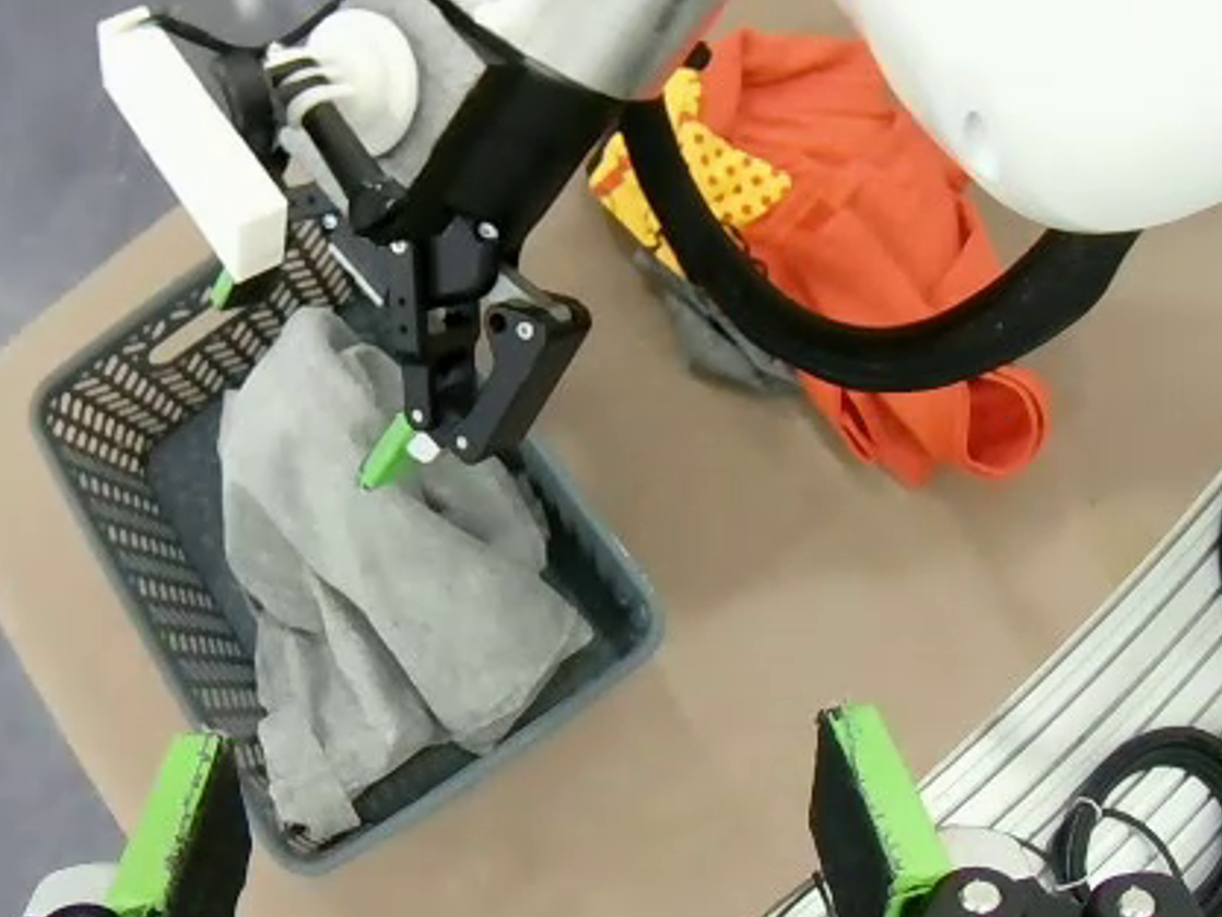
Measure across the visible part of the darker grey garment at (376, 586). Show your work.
Real size ~ 23.5 cm
Endpoints: (273, 349), (442, 739)
Apparent size = sqrt((442 - 273)**2 + (739 - 349)**2) = 425 px
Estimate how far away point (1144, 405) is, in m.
0.593
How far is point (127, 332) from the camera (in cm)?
55.7
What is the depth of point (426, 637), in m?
0.536
